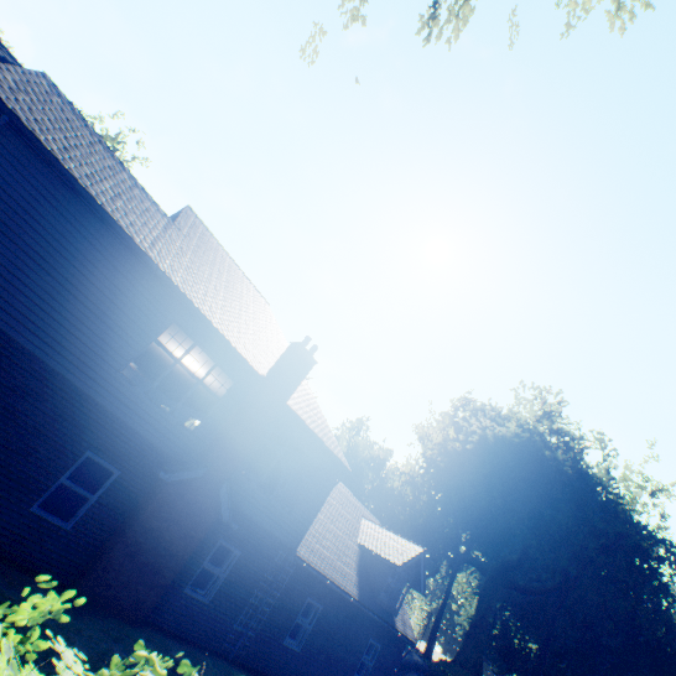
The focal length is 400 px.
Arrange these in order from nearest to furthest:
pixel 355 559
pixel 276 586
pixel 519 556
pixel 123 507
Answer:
pixel 123 507 → pixel 276 586 → pixel 355 559 → pixel 519 556

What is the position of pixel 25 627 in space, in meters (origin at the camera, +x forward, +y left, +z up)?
(7.65, 5.59, -5.18)

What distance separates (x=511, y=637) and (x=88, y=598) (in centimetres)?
5701

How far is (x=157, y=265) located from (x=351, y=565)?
15144 millimetres

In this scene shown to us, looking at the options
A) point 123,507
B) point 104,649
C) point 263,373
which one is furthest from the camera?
point 263,373

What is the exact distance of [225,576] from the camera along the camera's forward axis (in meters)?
13.1

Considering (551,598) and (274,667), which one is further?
(551,598)

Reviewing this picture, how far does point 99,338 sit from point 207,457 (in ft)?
14.5

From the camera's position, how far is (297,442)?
48.3 feet

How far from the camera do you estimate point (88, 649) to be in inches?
329

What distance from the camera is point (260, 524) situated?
1384 centimetres

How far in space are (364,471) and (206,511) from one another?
5869 cm

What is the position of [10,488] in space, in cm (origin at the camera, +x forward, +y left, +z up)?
(938, 728, -334)

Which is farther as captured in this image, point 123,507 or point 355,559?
point 355,559

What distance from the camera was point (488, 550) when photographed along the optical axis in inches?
2012

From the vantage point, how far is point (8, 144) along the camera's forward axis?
352 inches

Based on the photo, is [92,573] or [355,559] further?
[355,559]

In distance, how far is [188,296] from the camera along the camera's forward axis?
11549mm

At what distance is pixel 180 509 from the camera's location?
1136 cm

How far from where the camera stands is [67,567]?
10213 mm

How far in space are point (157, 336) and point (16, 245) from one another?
3638 mm

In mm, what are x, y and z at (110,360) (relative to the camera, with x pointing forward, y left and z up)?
(10538, 5810, -570)

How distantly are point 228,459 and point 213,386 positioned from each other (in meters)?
6.02
